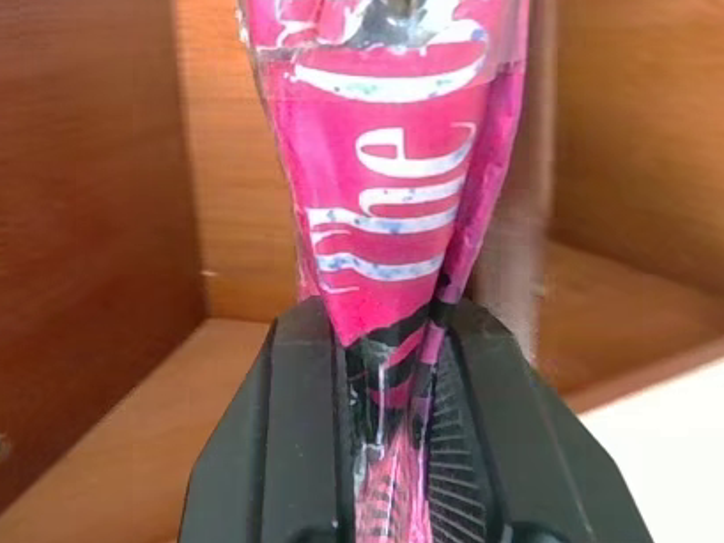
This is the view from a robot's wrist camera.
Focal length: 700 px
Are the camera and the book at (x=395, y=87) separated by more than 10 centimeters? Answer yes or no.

No.

